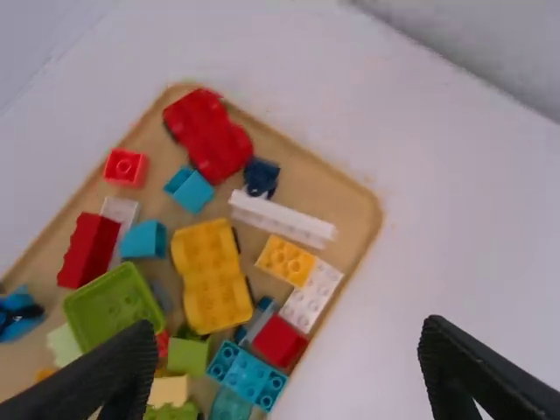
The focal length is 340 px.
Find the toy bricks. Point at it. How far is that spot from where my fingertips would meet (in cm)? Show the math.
Where the fingertips would meet: at (289, 337), depth: about 9.5 cm
Toy bricks: at (209, 271), depth: about 31.0 cm
Forward = object depth - fingertip depth = 31.0 - 9.5 = 21.5 cm
Right of the fingertips: about -7.1 cm
Down from the fingertips: about 1.8 cm
Distance = sqrt(forward^2 + right^2 + down^2) = sqrt(21.5^2 + (-7.1)^2 + 1.8^2) = 22.7 cm
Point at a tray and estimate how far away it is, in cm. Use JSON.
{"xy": [343, 206], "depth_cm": 35.2}
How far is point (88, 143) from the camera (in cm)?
36.2
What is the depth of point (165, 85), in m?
0.38
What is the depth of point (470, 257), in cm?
34.8
